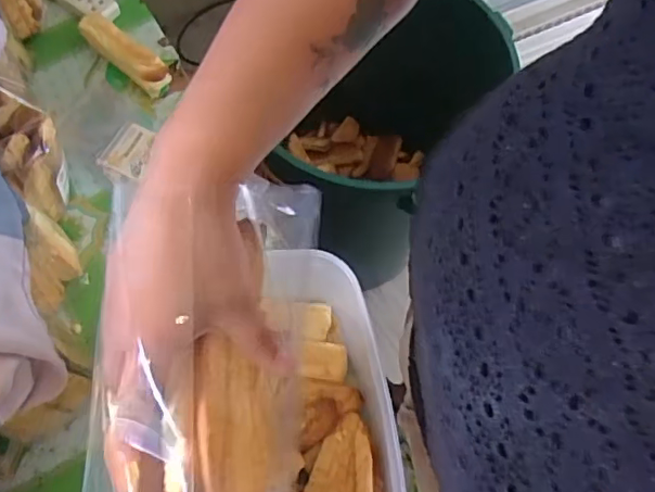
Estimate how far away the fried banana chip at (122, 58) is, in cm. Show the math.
Edge pixels: (82, 16), (168, 87)
Actual span ≈ 15.1 cm
Span in the image = √((168 − 82)² + (87 − 16)²) = 112 px
Focal length ≈ 610 px
Distance from the camera = focal length × actual span ÷ span in the image = 610 × 15.1 ÷ 112 = 82.2 cm
